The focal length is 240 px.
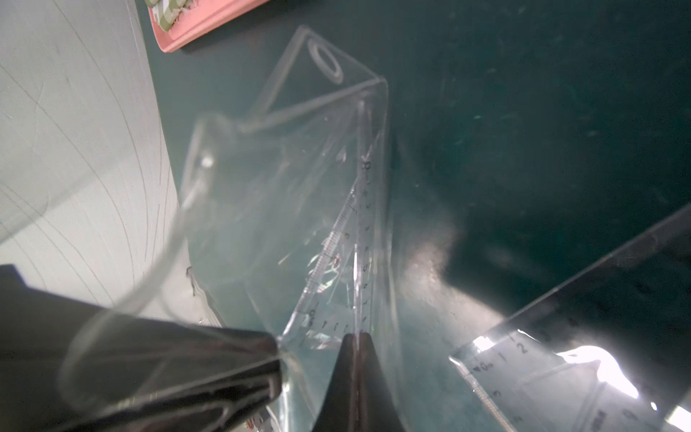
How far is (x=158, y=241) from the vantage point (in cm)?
53.8

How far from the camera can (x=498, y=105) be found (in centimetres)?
7.9

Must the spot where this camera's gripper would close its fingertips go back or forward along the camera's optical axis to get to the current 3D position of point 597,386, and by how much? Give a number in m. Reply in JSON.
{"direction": "back", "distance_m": 0.019}

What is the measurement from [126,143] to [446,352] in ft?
1.960

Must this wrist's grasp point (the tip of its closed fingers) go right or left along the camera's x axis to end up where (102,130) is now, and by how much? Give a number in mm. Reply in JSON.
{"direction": "left", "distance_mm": 435}

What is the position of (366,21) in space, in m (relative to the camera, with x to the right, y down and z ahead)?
(0.007, -0.078, 0.107)

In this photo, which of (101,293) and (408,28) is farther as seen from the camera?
(101,293)

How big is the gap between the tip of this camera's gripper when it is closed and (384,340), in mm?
54

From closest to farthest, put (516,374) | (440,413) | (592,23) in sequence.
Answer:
(592,23) → (516,374) → (440,413)

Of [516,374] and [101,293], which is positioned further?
[101,293]

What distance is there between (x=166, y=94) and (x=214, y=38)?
24.7cm

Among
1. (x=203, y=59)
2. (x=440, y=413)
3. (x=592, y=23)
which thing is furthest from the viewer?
(x=203, y=59)

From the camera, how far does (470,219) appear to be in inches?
3.66

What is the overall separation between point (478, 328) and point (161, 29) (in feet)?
1.308

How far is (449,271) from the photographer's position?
0.341ft

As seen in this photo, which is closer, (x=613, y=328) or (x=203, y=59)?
(x=613, y=328)

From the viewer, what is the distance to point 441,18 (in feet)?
0.282

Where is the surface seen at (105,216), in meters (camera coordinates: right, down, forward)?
(-0.472, 0.008, 0.465)

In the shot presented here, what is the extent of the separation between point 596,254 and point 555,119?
3.8cm

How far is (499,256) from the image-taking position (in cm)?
8.9

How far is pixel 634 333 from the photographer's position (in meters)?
0.068

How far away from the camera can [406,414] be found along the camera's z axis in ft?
0.463

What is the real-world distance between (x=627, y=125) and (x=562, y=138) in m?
0.013

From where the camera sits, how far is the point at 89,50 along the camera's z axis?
1.258ft

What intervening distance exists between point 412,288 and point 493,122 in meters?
0.076

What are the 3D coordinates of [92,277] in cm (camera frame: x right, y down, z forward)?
(-52.0, 12.2, 48.7)

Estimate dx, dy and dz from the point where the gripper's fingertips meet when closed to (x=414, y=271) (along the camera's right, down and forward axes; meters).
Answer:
(0.030, -0.024, 0.021)
